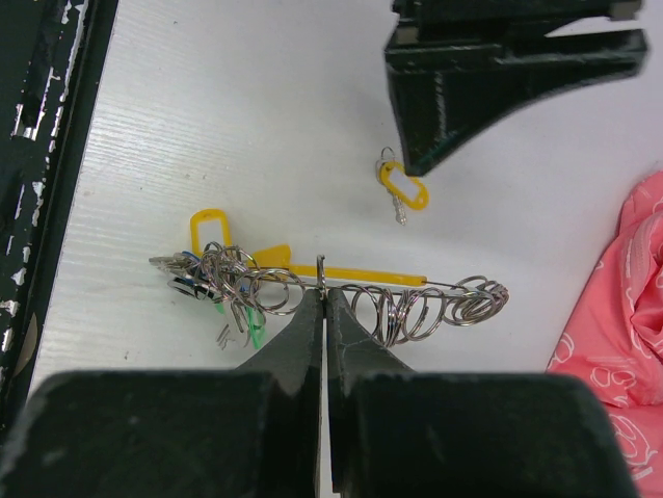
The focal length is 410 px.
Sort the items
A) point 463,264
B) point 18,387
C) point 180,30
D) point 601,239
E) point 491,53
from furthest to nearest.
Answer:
point 601,239
point 463,264
point 180,30
point 18,387
point 491,53

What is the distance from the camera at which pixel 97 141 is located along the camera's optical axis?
0.775 feet

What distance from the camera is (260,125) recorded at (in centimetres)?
27.6

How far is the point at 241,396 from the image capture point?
0.107ft

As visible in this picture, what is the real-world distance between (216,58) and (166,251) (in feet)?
0.428

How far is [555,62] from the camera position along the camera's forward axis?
15.6 centimetres

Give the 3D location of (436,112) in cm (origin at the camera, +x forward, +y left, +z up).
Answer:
(19.8, -5.2, 6.6)

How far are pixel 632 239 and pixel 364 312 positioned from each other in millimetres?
286

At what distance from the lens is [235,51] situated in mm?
272

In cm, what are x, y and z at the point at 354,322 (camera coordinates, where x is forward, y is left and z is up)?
(10.8, -0.6, -2.0)

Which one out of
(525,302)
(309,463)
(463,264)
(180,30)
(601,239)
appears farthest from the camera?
(601,239)

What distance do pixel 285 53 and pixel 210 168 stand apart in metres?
0.101

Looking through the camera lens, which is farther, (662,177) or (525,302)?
(662,177)

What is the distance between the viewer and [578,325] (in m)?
0.376

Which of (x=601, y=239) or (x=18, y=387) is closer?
(x=18, y=387)

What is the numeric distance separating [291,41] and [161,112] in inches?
4.19

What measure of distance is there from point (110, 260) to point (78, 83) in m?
0.104

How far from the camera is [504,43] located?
161 mm

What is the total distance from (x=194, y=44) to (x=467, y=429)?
29.1 centimetres

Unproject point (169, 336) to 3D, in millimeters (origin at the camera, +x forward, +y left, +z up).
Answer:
(246, 98, -53)

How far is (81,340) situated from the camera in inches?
8.95

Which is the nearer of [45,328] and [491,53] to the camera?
[491,53]

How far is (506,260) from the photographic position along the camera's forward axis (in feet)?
1.175
